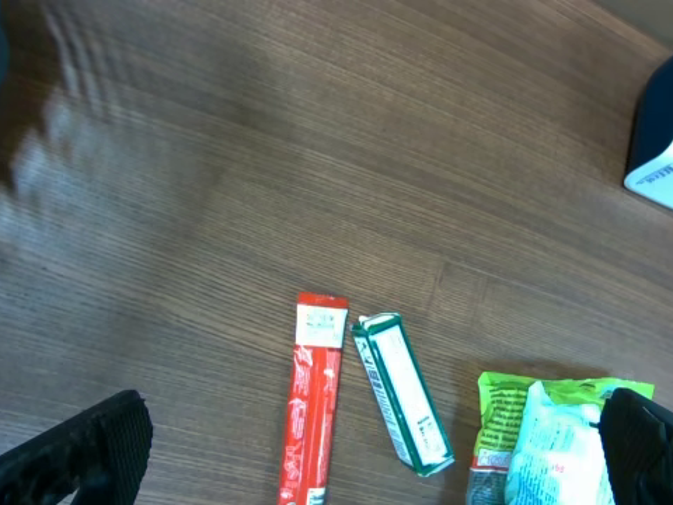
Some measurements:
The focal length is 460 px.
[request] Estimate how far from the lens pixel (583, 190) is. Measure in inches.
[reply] It's 14.1 in away.
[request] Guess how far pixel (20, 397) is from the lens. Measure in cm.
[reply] It's about 26.0 cm away.
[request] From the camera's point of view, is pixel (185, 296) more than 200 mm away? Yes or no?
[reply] Yes.
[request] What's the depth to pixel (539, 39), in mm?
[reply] I'd say 373 mm.
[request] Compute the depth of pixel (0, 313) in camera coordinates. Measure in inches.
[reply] The camera is 10.4 in from pixel (0, 313).
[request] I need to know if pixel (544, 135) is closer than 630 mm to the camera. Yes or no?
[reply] Yes.
